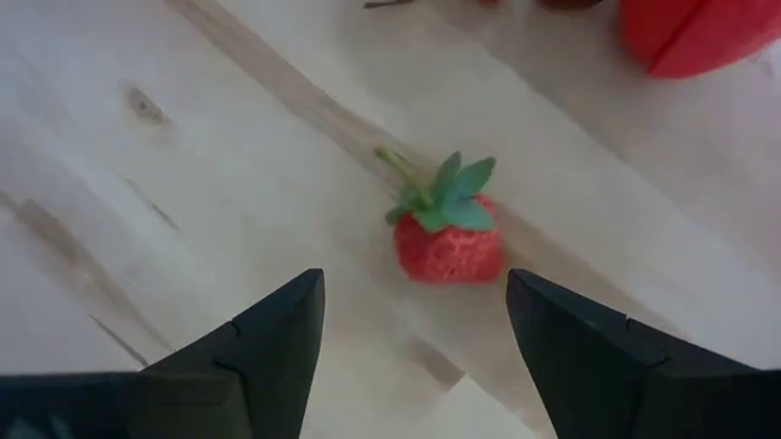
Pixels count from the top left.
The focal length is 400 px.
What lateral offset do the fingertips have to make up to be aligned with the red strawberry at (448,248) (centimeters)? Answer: right: 0.6 centimeters
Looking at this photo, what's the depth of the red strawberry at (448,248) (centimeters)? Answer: 10.9 centimeters
